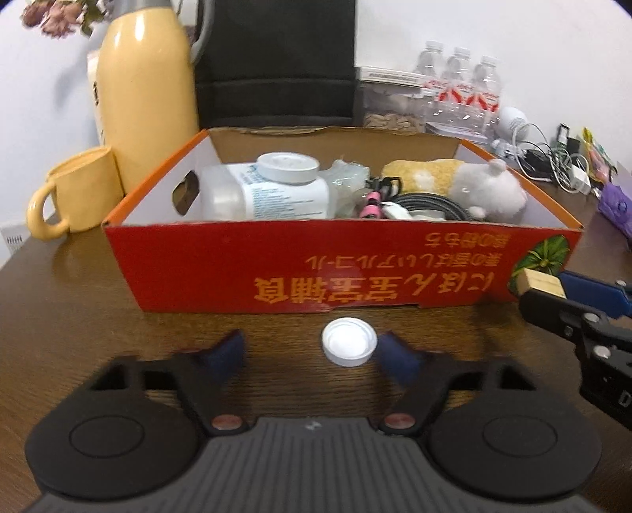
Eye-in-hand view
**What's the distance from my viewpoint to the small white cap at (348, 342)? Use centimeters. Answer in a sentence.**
Seen from the camera, the small white cap at (348, 342) lies at a depth of 15.7cm.

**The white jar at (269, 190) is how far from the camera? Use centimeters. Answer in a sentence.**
The distance from the camera to the white jar at (269, 190) is 17.0cm.

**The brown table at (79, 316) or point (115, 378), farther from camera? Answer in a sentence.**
In this photo, of the brown table at (79, 316) and point (115, 378), the more distant one is the brown table at (79, 316).

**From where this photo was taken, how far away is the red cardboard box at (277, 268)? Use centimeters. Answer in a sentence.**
From where the picture was taken, the red cardboard box at (277, 268) is about 15.7cm away.

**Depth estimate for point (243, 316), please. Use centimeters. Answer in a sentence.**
The distance between the lens and point (243, 316) is 18.1cm.

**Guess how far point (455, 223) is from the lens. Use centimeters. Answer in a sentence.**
By my estimate, point (455, 223) is 14.2cm from the camera.

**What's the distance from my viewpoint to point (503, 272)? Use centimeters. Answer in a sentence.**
The image puts point (503, 272) at a depth of 16.9cm.

